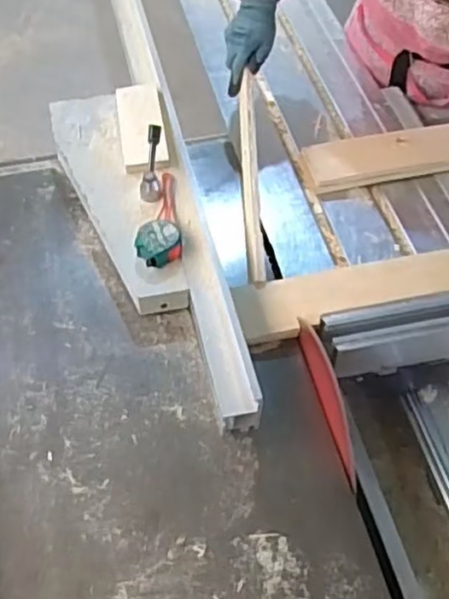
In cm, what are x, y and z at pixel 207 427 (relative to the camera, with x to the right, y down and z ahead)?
(-2.1, 16.4, 85.3)

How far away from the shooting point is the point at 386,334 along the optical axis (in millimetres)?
885

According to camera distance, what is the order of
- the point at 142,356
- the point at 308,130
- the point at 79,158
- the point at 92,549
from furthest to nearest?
1. the point at 308,130
2. the point at 79,158
3. the point at 142,356
4. the point at 92,549

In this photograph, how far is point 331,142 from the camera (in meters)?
1.168

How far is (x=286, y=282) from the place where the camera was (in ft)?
3.210

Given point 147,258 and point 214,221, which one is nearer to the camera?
point 147,258

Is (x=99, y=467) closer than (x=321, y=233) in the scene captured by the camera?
Yes

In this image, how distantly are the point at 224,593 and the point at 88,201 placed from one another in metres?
0.586

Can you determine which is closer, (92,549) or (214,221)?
(92,549)

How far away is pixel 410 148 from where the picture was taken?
1.152 meters

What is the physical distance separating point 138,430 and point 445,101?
888mm

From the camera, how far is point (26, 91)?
2242 mm

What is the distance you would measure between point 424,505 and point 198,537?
379 millimetres

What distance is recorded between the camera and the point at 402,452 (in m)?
1.005

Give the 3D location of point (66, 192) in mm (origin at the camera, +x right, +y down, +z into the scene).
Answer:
(-255, -172, 1077)

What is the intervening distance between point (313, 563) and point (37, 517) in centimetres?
32.0

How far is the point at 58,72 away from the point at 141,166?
1.481 m

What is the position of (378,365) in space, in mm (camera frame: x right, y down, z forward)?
(211, 91, 921)

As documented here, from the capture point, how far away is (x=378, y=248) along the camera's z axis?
105.1 centimetres

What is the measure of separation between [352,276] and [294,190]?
203 millimetres

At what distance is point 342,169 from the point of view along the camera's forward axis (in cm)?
112.2

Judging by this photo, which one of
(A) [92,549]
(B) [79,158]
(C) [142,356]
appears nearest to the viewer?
(A) [92,549]

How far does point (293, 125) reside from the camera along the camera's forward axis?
1.201 m
